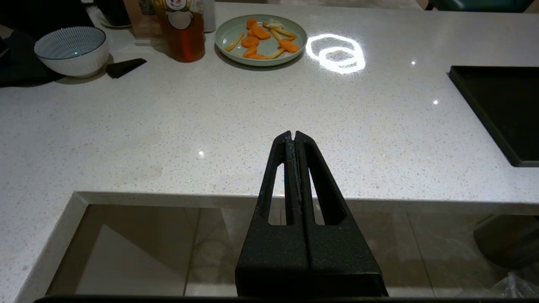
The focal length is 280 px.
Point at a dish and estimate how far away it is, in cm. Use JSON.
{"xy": [230, 30], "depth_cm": 62.0}
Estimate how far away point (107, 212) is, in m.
0.477
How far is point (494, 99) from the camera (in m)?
0.508
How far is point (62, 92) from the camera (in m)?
0.488
